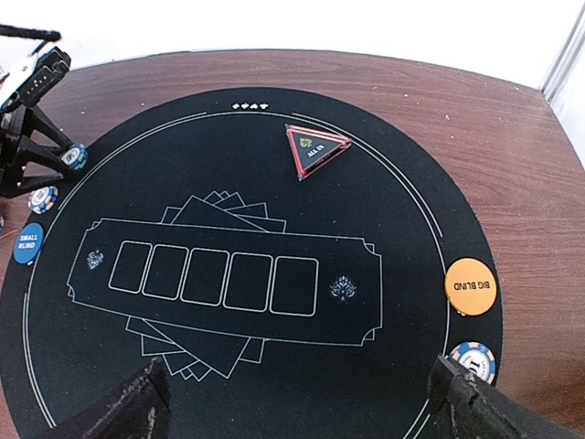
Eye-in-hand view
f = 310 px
If the end effector travels 0.08m straight along where it's pointed, does it stop short of the blue button at <29, 242>?
Answer:
yes
How far are the gripper fingertips from the orange Big Blind button at <470, 283>? Report lengths in meters.
Answer:
0.189m
What advance is still needed to bring the fingertips level with the teal poker chip at <473, 356>? Report lengths in meters.
Answer:
0.069m
